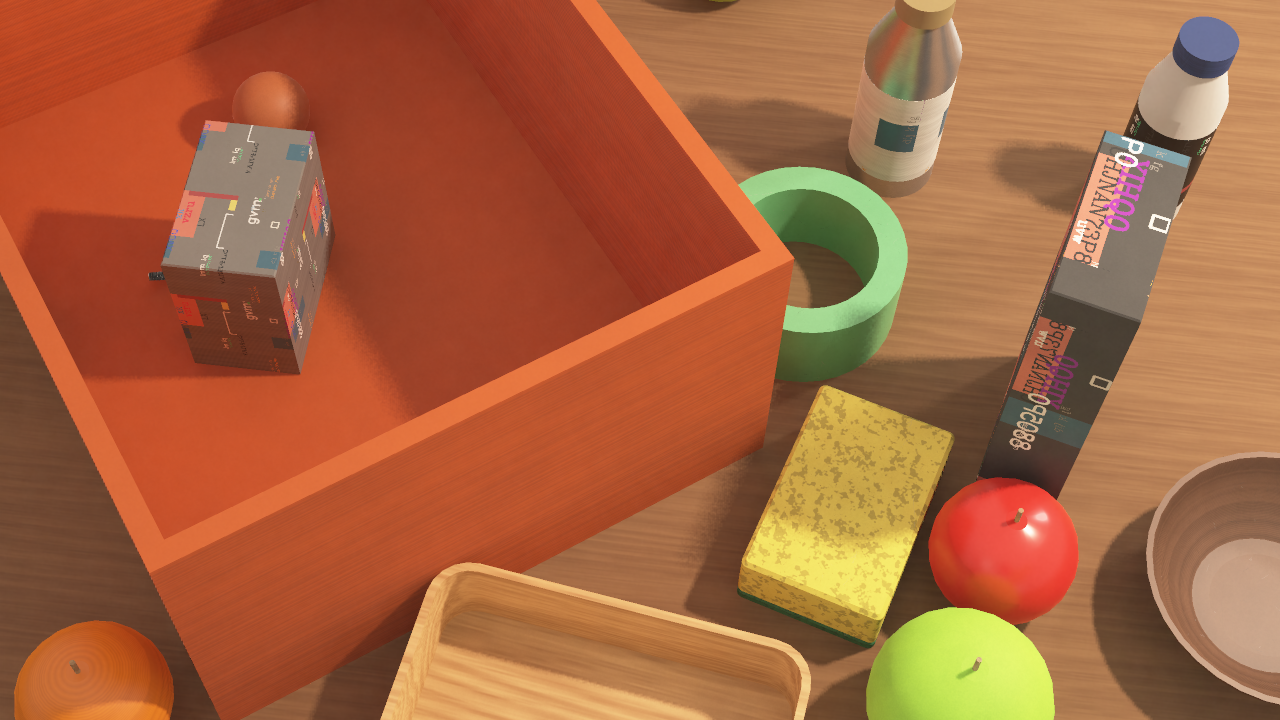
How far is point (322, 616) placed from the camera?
0.81m

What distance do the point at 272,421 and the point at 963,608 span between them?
0.36m

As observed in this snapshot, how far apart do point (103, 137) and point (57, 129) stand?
1.08 inches

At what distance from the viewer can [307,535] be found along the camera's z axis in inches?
29.40

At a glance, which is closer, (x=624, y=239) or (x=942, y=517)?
(x=942, y=517)

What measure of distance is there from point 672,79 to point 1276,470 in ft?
1.32

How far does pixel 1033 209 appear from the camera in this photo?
101.7cm

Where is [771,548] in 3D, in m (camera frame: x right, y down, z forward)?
(0.063, 0.090, 0.861)

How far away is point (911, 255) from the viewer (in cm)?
99.9

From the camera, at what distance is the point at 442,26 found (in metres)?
1.07

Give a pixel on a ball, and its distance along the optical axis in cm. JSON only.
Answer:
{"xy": [271, 102], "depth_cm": 99.0}

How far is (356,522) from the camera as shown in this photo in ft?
2.50

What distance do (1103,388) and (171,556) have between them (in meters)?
0.40

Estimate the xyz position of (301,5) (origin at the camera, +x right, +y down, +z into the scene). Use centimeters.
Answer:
(-20.2, -21.2, 107.9)

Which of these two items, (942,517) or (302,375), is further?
(302,375)

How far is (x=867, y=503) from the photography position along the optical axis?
875mm

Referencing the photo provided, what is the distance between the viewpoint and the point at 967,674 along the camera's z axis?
78.7 centimetres

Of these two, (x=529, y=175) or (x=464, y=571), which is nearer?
(x=464, y=571)
